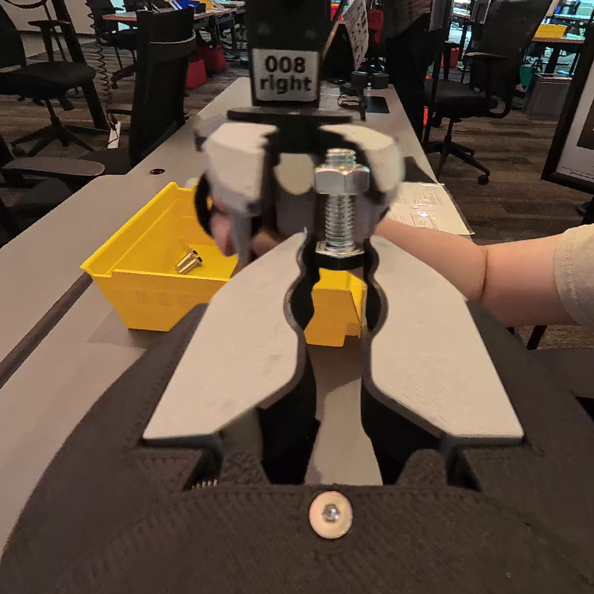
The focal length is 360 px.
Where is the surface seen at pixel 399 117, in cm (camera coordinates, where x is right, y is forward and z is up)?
(38.9, 124.2, 67.3)

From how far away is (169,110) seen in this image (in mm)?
1264

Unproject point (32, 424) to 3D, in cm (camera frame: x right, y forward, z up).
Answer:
(-24.2, 39.1, -11.5)

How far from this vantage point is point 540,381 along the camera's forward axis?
0.069m

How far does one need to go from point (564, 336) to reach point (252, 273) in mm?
1586

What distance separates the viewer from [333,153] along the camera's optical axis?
10.6 cm

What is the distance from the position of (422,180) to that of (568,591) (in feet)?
2.960

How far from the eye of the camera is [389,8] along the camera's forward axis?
181.8 centimetres

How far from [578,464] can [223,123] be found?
0.188 m

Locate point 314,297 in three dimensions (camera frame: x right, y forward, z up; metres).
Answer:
(0.022, 0.375, 0.003)

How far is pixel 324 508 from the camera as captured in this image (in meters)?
0.055

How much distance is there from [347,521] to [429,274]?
0.068 meters

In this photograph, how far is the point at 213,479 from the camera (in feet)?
0.227

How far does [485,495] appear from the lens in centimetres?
5.5

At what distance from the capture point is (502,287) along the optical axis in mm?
360

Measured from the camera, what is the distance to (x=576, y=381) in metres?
0.501

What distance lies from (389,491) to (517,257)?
0.375 m
